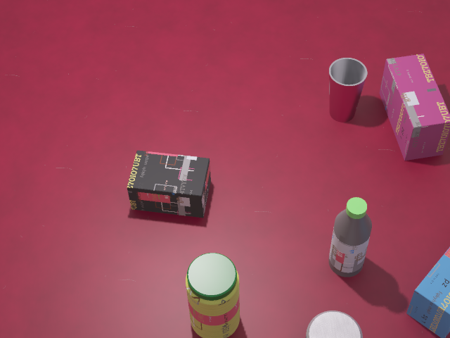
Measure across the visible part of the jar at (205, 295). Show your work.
Real size: about 7.6 cm
Edge pixels: (187, 295), (239, 295)
Apparent size = 239 - 187 = 52 px
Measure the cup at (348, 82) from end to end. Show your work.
Real size: about 12.0 cm
Edge pixels: (348, 58), (348, 121)
Apparent size = 121 - 58 = 63 px
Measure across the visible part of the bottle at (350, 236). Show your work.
Real size: about 5.5 cm
Edge pixels: (333, 233), (369, 240)
Apparent size = sqrt((369 - 333)^2 + (240 - 233)^2) = 37 px
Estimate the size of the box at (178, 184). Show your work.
Real size: about 13.6 cm
Edge pixels: (129, 179), (209, 188)
Apparent size = sqrt((209 - 129)^2 + (188 - 179)^2) = 81 px
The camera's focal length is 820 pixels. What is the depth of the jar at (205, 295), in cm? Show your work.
Depth = focal length * real size / apparent size = 820 * 7.6 / 52 = 119.8 cm
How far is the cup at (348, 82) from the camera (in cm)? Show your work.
Depth = focal length * real size / apparent size = 820 * 12.0 / 63 = 156.2 cm
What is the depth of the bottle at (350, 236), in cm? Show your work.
Depth = focal length * real size / apparent size = 820 * 5.5 / 37 = 121.9 cm
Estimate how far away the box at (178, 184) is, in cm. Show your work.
Depth = focal length * real size / apparent size = 820 * 13.6 / 81 = 137.7 cm
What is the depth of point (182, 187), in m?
1.354
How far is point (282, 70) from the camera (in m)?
1.592
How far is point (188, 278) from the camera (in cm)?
116.5
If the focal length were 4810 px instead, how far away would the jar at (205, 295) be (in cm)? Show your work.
Depth = focal length * real size / apparent size = 4810 * 7.6 / 52 = 703.0 cm
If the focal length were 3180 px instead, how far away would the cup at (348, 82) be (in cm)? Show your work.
Depth = focal length * real size / apparent size = 3180 * 12.0 / 63 = 605.7 cm
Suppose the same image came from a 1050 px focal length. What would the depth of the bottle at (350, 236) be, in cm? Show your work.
Depth = focal length * real size / apparent size = 1050 * 5.5 / 37 = 156.1 cm
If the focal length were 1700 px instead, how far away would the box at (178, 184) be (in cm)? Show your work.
Depth = focal length * real size / apparent size = 1700 * 13.6 / 81 = 285.4 cm
